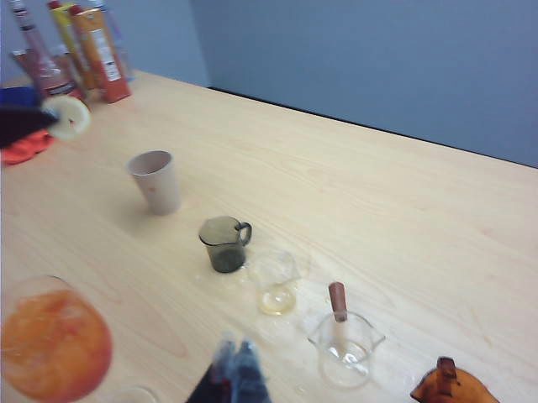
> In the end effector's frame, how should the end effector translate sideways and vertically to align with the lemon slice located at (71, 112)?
21.8 centimeters to the left / 5.6 centimeters down
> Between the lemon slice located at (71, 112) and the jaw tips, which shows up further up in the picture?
the lemon slice located at (71, 112)
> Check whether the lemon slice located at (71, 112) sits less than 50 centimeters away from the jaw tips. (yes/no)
yes
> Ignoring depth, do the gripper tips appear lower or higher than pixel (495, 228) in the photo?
lower
